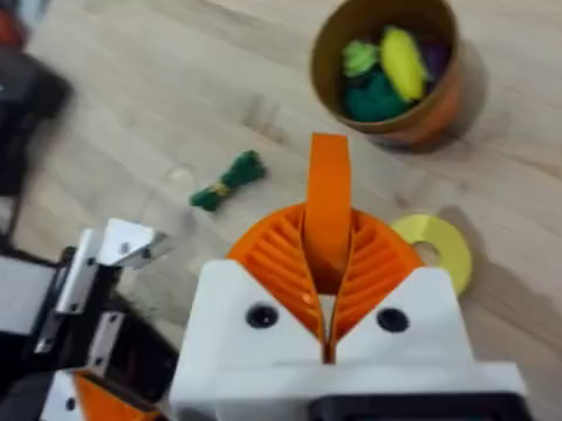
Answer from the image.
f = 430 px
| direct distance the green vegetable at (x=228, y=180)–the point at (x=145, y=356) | 0.242 m. |
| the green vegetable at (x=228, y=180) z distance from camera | 0.524 m. |
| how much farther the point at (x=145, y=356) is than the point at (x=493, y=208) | 0.148 m. |
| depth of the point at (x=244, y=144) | 0.558 m. |
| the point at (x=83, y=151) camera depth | 0.700 m. |
